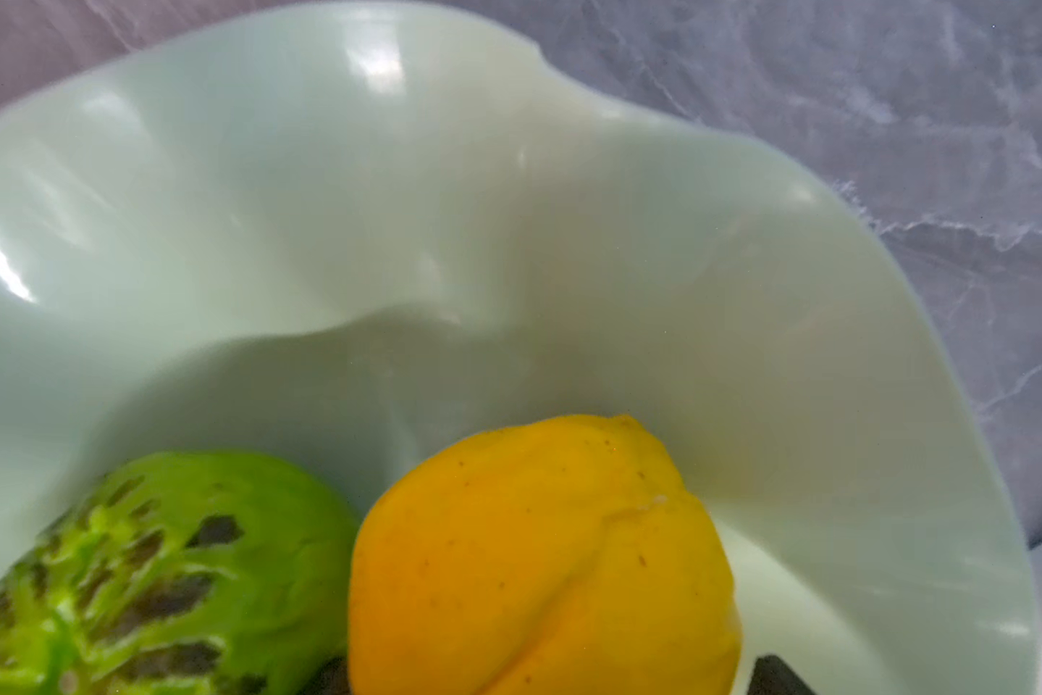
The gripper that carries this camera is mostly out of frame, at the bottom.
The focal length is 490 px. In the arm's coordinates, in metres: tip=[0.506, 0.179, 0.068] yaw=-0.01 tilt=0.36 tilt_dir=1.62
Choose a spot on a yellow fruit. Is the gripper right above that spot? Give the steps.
Yellow fruit: at (536, 621)
Spot straight below the gripper: (556, 683)
Gap right in the image ≈ -0.003 m
Gap up in the image ≈ 0.021 m
Image right, in the arm's axes = (cos(yaw), sin(yaw)) = (cos(-0.01), sin(-0.01)) = (1.000, -0.010)
Image up, in the arm's axes = (-sin(yaw), cos(yaw)) = (0.010, 1.000)
Move = gap right * image right + gap up * image up = -0.003 * (1.000, -0.010) + 0.021 * (0.010, 1.000) = (-0.003, 0.021) m
Goal = tip + move = (0.506, 0.179) + (-0.003, 0.021) = (0.503, 0.200) m
Length of the move = sqrt((-0.003)^2 + 0.021^2) = 0.021 m
Lined up (within 0.02 m)? 0.021 >= 0.02, so no
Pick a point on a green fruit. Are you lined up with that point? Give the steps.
Green fruit: at (125, 646)
Spot straight below the gripper: (556, 683)
Gap right in the image ≈ -0.067 m
Gap up in the image ≈ 0.016 m
Image right, in the arm's axes = (cos(yaw), sin(yaw)) = (cos(-0.01), sin(-0.01)) = (1.000, -0.010)
Image up, in the arm's axes = (-sin(yaw), cos(yaw)) = (0.010, 1.000)
Move = gap right * image right + gap up * image up = -0.067 * (1.000, -0.010) + 0.016 * (0.010, 1.000) = (-0.067, 0.017) m
Goal = tip + move = (0.506, 0.179) + (-0.067, 0.017) = (0.439, 0.196) m
Length of the move = sqrt((-0.067)^2 + 0.017^2) = 0.069 m
Lined up (within 0.02 m)? 0.069 >= 0.02, so no
